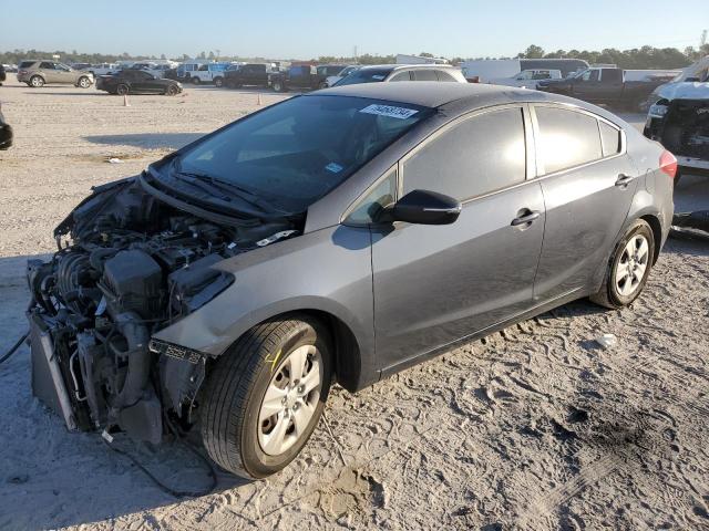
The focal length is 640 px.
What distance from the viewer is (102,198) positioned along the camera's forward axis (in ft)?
13.2

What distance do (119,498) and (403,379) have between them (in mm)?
1762

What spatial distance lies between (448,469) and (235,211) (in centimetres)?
167

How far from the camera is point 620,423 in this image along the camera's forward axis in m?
3.54

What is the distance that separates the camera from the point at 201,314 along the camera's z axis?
267 cm

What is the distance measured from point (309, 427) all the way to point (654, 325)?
116 inches

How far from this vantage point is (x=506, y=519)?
282cm

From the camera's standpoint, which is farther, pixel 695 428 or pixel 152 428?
pixel 695 428

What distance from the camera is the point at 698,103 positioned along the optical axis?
8469 millimetres

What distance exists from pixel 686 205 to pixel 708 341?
4659mm

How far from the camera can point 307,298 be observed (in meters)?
2.91

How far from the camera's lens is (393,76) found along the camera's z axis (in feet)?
43.3

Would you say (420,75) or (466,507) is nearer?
(466,507)

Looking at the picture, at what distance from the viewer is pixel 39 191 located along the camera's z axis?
8.25 metres

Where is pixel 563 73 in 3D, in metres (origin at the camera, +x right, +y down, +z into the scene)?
(10.57, -9.73, 32.28)

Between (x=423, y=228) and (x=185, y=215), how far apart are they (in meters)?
1.34

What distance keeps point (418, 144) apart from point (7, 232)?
4853 millimetres

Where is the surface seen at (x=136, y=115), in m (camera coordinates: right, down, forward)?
(-6.60, -4.55, 19.34)

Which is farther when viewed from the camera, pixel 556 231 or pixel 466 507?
pixel 556 231

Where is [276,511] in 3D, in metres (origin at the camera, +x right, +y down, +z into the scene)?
(-0.35, 1.10, 2.85)

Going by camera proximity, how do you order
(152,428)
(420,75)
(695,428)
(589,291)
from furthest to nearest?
(420,75) > (589,291) > (695,428) > (152,428)

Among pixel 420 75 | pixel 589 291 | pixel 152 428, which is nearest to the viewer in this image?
pixel 152 428

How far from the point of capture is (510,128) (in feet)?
13.0
